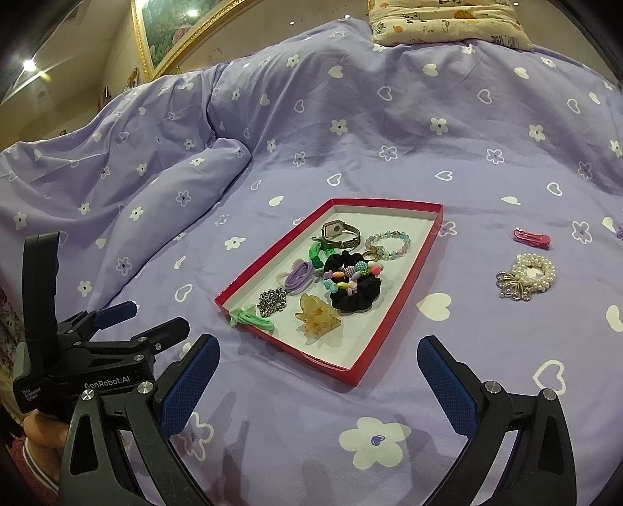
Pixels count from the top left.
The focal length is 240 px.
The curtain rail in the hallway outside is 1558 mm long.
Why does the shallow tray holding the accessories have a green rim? Its rim is red, not green.
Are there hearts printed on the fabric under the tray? Yes, there are hearts.
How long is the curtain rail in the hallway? The hallway curtain rail is 1558 mm long.
So how far away from us is the scrunchie seen at x=356, y=295 in this picture? Tell me briefly. The depth is 245mm.
Compute the depth of the surface at x=264, y=110 in camera coordinates. Tell me briefly. 599mm or so.
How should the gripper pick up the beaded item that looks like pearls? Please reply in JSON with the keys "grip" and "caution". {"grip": "close gently around the bunched beads", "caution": "avoid pulling hard, as the string could snap"}
Between the bedspread seen at x=389, y=129 and the point seen at x=340, y=233, which is nearer the lens? Tell me briefly. The point seen at x=340, y=233 is closest.
